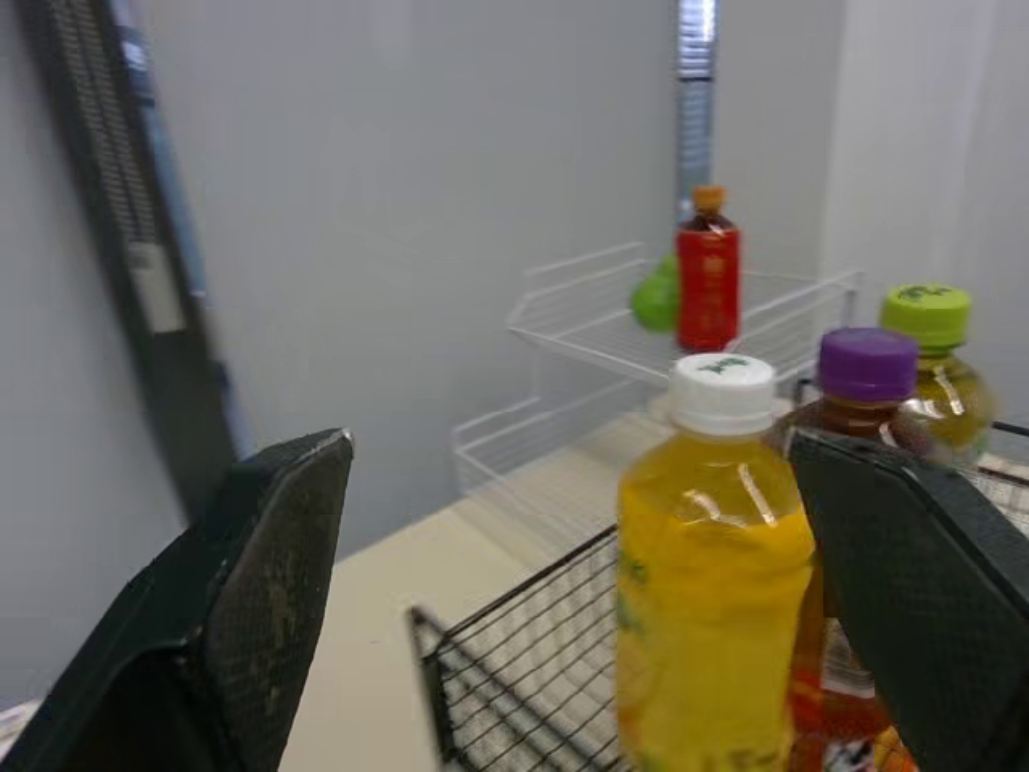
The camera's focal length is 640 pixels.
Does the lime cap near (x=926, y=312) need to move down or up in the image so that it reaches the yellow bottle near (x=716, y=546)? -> down
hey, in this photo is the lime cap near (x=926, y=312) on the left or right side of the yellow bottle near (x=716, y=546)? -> right
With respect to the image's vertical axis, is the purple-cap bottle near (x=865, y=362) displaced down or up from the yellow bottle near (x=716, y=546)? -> up
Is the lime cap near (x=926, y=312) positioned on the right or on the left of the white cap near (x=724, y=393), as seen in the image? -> right
